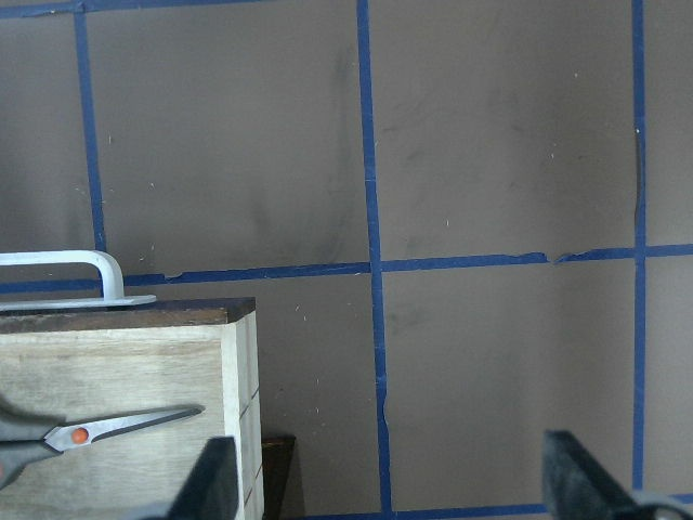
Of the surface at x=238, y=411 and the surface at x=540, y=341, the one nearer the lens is the surface at x=238, y=411.
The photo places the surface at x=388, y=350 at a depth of 461 mm.
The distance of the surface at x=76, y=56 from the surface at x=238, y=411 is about 344 mm.
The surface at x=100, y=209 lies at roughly 446 mm from the camera.
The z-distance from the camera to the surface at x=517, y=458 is 472 mm.
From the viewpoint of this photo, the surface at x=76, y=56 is 432 mm away.
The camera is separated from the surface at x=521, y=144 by 441 mm.
